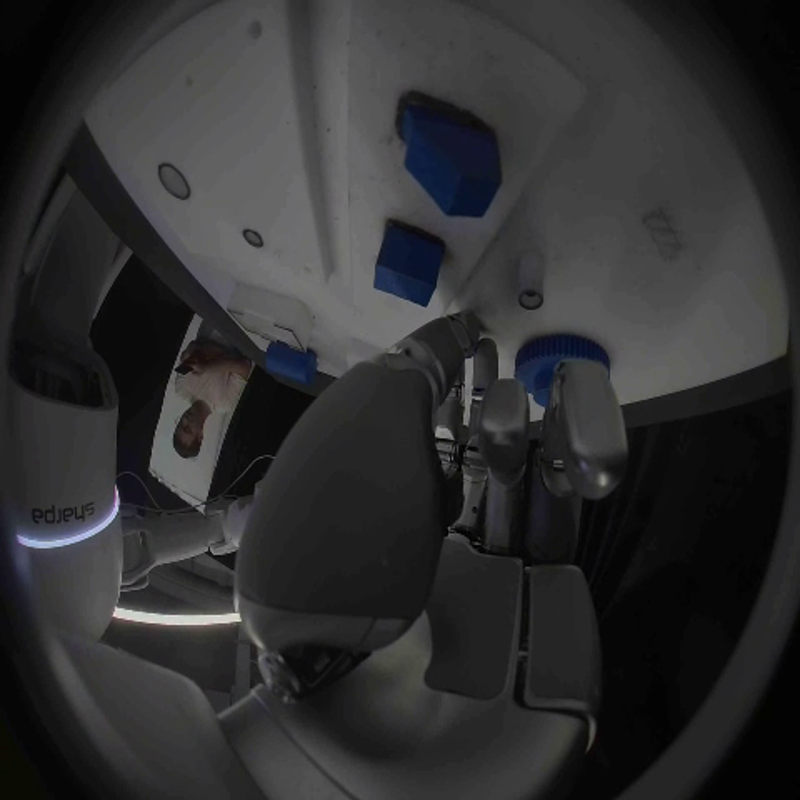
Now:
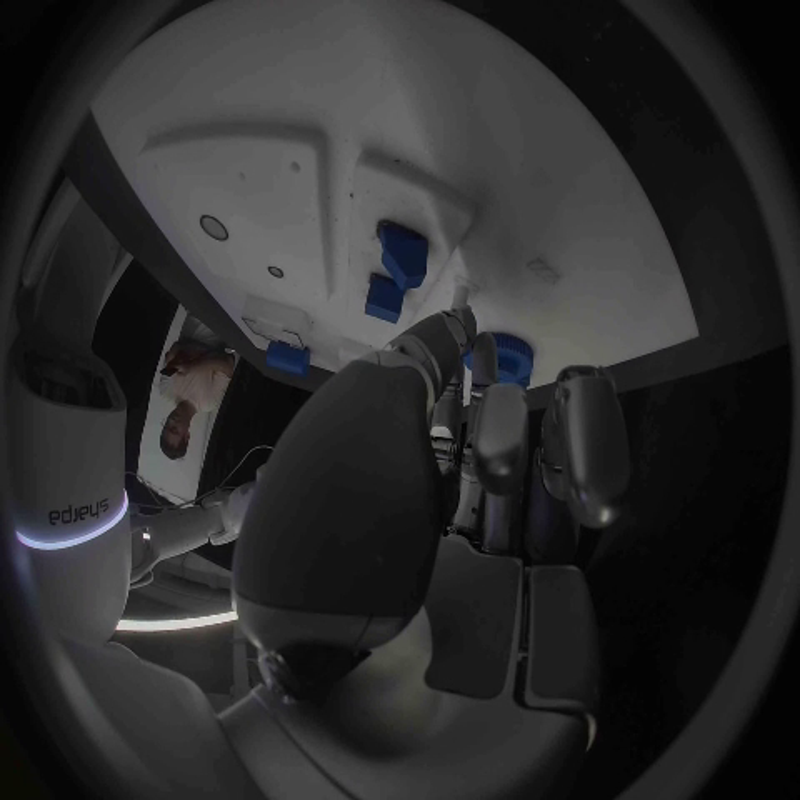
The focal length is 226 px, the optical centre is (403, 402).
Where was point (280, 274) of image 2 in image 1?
[259, 241]
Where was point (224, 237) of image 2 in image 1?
[186, 194]
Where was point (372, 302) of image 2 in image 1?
[386, 264]
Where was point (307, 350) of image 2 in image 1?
[312, 354]
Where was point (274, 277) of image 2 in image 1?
[252, 247]
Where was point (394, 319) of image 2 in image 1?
[423, 297]
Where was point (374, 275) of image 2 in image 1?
[390, 223]
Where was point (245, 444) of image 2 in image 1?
[259, 448]
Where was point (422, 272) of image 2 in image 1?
[491, 181]
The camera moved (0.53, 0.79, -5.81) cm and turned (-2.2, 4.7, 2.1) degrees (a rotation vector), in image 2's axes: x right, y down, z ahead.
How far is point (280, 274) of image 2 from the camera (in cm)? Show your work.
In image 1: (259, 241)
Lens distortion: too large to triangulate
Estimated depth: about 14.0 cm
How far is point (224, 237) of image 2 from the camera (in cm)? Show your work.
In image 1: (186, 194)
Lens distortion: too large to triangulate
Estimated depth: about 10.7 cm
